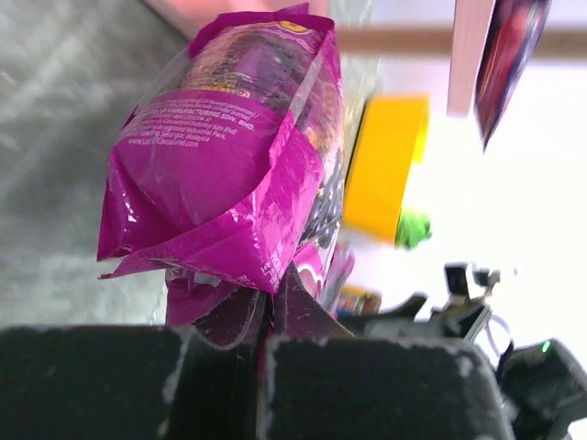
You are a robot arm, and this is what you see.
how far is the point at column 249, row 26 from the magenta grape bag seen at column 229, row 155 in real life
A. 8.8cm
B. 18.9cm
A
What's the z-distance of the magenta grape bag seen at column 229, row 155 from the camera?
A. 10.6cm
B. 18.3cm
A
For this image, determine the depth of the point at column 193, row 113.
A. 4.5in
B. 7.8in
A
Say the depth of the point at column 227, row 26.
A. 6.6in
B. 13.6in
A
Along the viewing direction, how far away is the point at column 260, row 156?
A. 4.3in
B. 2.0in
A
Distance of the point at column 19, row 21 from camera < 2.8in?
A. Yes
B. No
B
